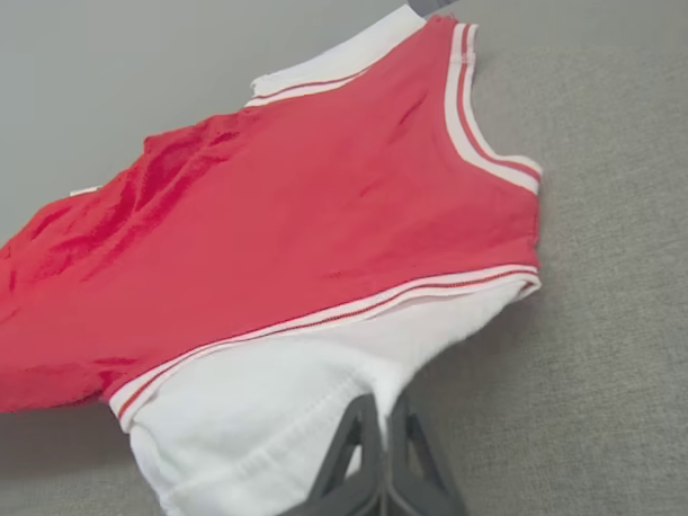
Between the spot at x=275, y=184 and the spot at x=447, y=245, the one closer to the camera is the spot at x=447, y=245.
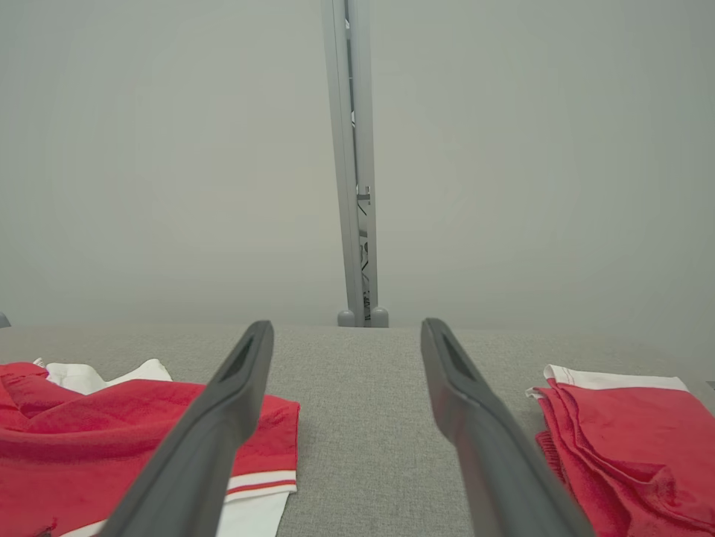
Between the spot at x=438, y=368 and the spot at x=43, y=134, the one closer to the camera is the spot at x=438, y=368.
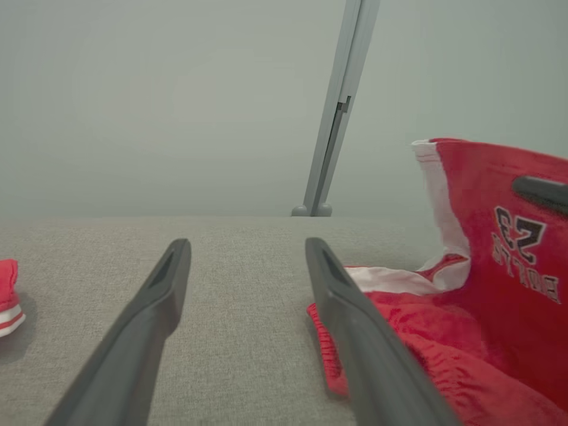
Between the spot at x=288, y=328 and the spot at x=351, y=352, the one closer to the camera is the spot at x=351, y=352.
